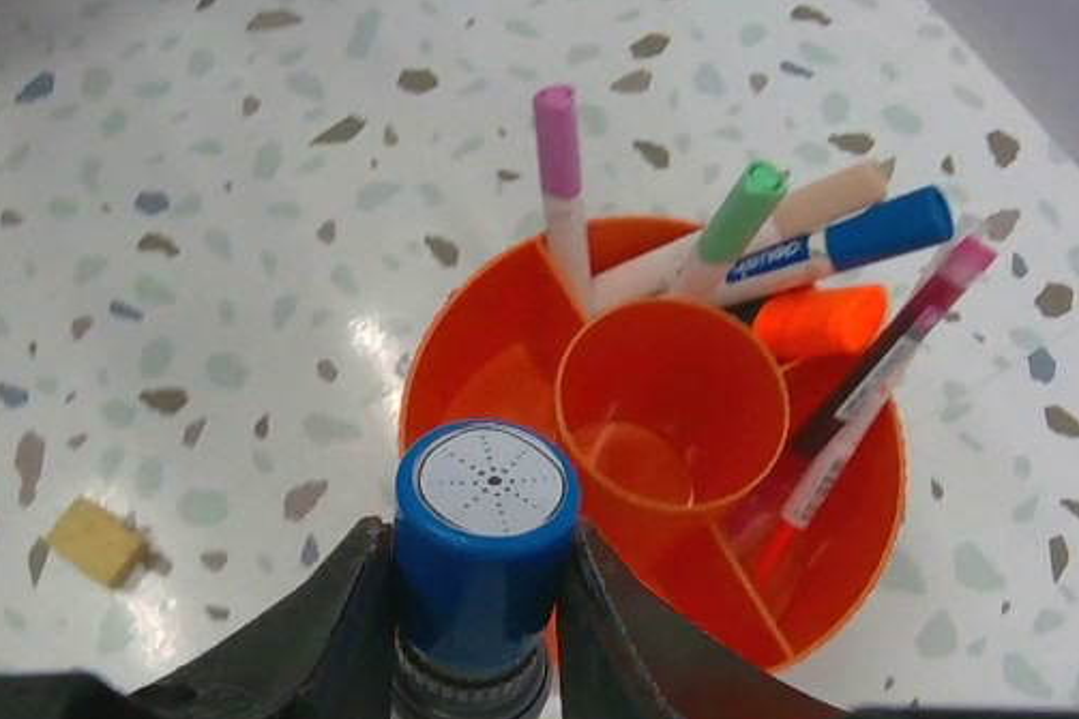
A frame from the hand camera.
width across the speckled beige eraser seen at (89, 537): 2.2 centimetres
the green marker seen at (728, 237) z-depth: 22.8 centimetres
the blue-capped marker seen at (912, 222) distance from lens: 22.7 centimetres
